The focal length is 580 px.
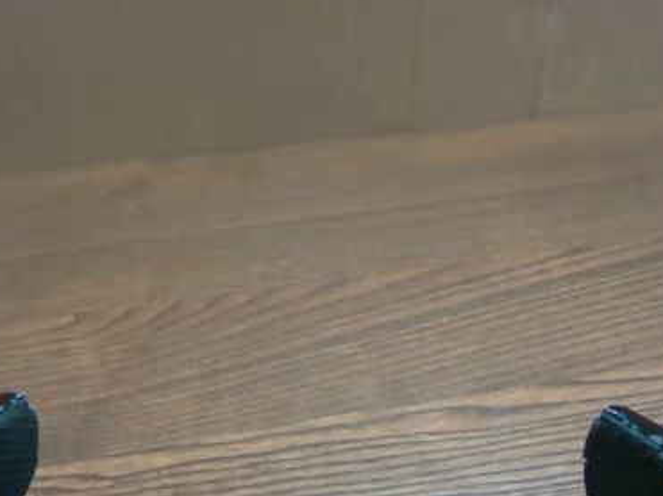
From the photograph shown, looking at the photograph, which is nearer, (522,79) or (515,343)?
(515,343)

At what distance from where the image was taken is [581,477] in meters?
0.278

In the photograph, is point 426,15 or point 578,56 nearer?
point 426,15

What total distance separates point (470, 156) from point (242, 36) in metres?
0.252

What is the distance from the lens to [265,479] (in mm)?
279

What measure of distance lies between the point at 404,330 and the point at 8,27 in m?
0.437

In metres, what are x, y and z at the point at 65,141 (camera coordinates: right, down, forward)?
(-0.266, -0.106, 0.566)

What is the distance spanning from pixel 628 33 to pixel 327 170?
1.202 ft

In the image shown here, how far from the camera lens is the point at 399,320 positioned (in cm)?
37.4

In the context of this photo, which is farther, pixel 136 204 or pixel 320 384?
pixel 136 204

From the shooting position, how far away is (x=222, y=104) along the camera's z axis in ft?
1.892

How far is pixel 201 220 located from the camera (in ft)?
1.596

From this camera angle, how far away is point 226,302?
1.287 ft

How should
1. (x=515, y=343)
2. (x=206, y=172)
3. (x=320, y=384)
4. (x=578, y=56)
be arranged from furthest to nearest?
(x=578, y=56), (x=206, y=172), (x=515, y=343), (x=320, y=384)

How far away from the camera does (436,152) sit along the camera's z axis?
0.589 meters

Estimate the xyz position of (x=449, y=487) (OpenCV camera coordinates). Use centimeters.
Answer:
(5.4, 11.1, 27.4)

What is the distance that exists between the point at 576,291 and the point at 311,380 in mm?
191

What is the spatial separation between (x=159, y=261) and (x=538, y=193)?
1.065 feet

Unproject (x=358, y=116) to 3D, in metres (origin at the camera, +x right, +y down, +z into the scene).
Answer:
(0.028, -0.140, 0.613)

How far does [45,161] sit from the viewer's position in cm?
57.4

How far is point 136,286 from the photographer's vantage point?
411mm

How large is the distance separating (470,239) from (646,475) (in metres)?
0.374

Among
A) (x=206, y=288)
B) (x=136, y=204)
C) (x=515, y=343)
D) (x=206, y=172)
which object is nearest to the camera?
(x=515, y=343)
